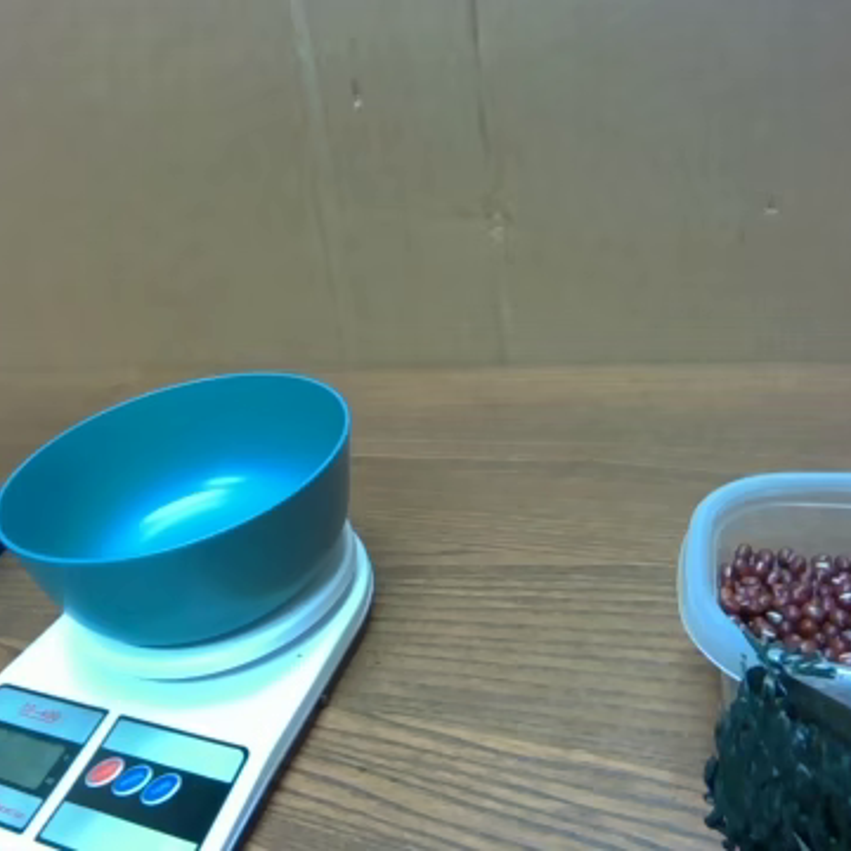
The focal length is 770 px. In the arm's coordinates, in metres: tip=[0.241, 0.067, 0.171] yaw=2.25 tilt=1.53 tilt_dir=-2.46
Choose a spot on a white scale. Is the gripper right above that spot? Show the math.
White scale: at (143, 736)
Spot straight below the gripper: below the picture
Offset right in the picture ≈ -0.117 m
Offset up in the picture ≈ 0.151 m
Picture right, in the arm's axes = (cos(yaw), sin(yaw)) = (cos(2.25), sin(2.25)) = (-0.628, 0.778)
Picture up, in the arm's axes = (-sin(yaw), cos(yaw)) = (-0.778, -0.628)
Move = offset right * picture right + offset up * picture up = -0.117 * (-0.628, 0.778) + 0.151 * (-0.778, -0.628) = (-0.044, -0.186) m
New position = tip + move = (0.241, 0.067) + (-0.044, -0.186) = (0.197, -0.119) m
Length of the move = sqrt((-0.044)^2 + (-0.186)^2) = 0.191 m
Lined up (within 0.02 m)? 0.191 >= 0.02, so no
